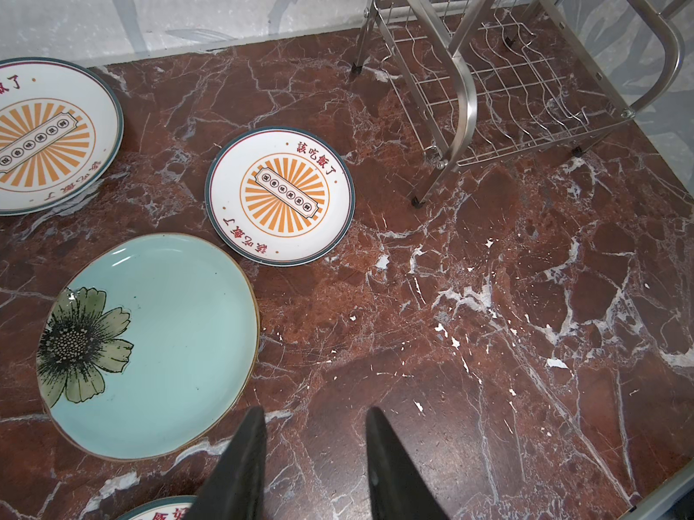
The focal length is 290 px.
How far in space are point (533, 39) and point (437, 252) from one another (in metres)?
0.49

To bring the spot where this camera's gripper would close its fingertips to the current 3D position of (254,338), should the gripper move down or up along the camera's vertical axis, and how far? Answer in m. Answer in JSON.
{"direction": "down", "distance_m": 0.024}

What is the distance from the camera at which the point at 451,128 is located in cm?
47.4

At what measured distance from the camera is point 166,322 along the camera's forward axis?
28.6cm

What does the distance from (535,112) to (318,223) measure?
0.43 m

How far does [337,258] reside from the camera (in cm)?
36.2

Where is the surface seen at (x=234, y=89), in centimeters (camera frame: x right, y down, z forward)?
(-16.1, -22.8, 40.2)

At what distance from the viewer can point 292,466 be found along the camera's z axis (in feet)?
0.93

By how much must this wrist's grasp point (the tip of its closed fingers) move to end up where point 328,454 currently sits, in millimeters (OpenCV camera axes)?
(-11, 134, 200)

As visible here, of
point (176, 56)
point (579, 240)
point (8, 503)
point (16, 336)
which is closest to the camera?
point (8, 503)

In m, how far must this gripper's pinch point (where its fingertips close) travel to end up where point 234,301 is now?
0.23

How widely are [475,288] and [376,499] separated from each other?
0.35 meters

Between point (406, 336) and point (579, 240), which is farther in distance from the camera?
point (579, 240)

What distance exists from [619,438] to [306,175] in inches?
18.79

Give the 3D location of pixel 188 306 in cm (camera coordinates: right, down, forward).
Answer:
(-16.8, 4.6, 29.5)

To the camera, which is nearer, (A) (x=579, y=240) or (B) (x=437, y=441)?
(B) (x=437, y=441)

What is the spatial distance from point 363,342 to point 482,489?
0.18 meters

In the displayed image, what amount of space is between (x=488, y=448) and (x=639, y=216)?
1.412ft

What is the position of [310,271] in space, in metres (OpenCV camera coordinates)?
(-0.045, 0.013, 0.348)

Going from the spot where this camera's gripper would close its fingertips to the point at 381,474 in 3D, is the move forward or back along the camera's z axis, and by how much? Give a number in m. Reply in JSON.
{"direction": "back", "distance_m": 0.021}

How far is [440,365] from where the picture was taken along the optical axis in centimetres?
35.1

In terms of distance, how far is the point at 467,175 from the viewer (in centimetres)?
45.0

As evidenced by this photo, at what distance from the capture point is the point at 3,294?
10.38 inches

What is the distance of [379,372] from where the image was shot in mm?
331

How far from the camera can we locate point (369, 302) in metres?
0.35

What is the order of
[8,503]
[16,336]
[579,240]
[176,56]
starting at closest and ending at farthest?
1. [8,503]
2. [16,336]
3. [176,56]
4. [579,240]
